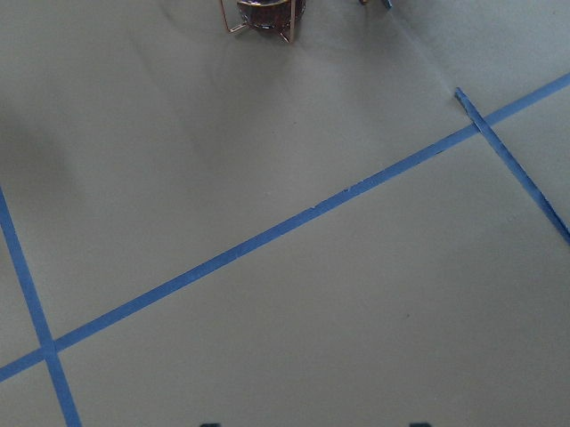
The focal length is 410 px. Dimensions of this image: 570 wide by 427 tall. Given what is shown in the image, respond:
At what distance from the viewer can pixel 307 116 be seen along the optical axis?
1.225ft

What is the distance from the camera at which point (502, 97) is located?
373mm

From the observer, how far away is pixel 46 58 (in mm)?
402

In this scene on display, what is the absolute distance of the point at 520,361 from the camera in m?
0.307

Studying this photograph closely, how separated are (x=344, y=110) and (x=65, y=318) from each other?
0.955 feet

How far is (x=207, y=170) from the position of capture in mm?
361

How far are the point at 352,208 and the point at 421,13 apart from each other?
21.3 cm

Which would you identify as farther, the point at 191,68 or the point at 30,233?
the point at 191,68

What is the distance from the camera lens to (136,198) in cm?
35.5

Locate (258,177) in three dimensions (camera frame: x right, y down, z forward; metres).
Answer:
(-0.023, -0.033, 0.357)

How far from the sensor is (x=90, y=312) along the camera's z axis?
0.328 meters

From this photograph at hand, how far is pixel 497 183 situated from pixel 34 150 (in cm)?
40.6

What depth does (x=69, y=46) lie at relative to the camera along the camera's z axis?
0.405 meters

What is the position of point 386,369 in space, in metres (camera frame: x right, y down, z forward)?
(0.075, 0.114, 0.308)

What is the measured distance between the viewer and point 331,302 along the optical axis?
324 millimetres

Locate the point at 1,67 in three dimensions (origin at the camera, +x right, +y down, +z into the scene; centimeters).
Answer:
(-27.6, -14.5, 40.0)

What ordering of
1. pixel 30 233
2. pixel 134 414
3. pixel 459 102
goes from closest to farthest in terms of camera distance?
1. pixel 134 414
2. pixel 30 233
3. pixel 459 102

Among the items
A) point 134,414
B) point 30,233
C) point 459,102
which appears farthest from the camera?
point 459,102

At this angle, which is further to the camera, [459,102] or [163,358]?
[459,102]

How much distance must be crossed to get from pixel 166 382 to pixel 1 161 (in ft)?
0.813

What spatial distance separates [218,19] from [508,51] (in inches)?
10.95
